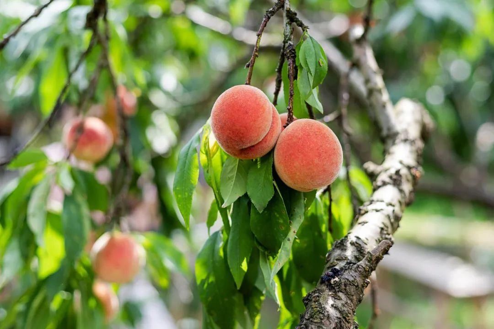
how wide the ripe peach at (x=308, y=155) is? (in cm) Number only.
6.8
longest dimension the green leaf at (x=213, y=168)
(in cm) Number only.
10.5
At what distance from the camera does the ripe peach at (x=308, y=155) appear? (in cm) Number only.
68.1
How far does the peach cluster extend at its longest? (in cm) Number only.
13.1
